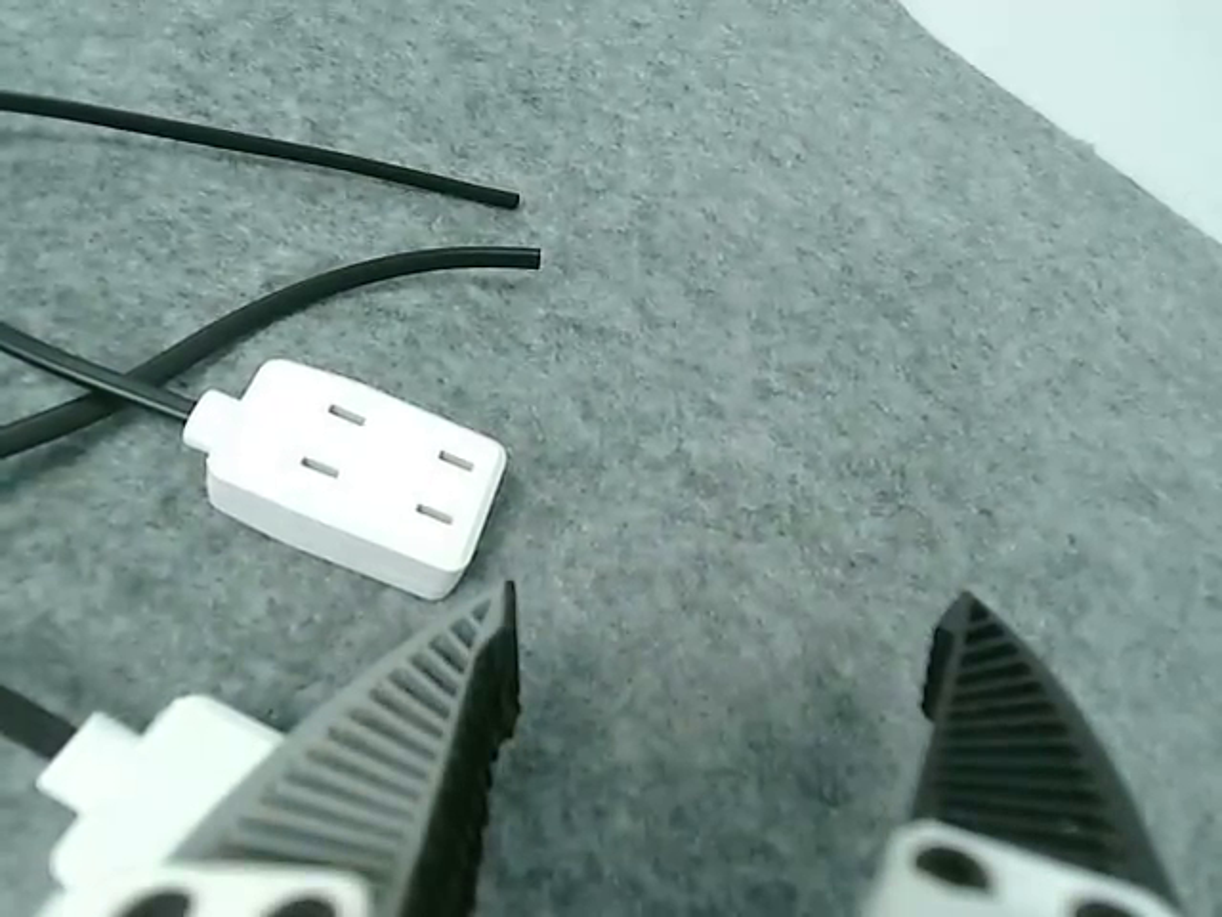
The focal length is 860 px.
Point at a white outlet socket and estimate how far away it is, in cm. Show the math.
Position in the image: (354, 469)
Endpoints: (193, 411), (484, 527)
Span in the image = √((484 - 193)² + (527 - 411)²) = 313 px
Actual span ≈ 5.6 cm
Depth = focal length × actual span / span in the image = 860 × 5.6 / 313 = 15.4 cm
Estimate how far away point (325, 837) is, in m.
0.077
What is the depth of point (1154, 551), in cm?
25.6
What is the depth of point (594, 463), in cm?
19.9
